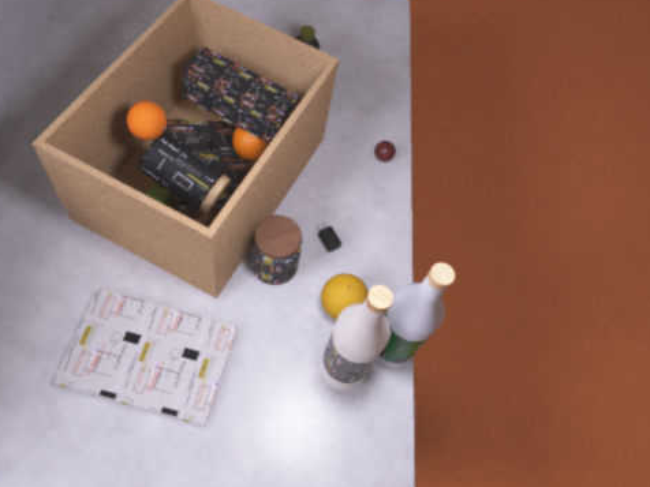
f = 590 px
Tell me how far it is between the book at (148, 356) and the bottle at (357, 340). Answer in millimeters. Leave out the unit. 360
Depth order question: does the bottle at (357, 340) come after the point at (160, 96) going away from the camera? no
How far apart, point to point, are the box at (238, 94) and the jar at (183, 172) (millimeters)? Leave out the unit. 173
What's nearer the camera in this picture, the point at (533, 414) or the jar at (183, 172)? jar at (183, 172)
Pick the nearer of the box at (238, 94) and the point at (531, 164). box at (238, 94)
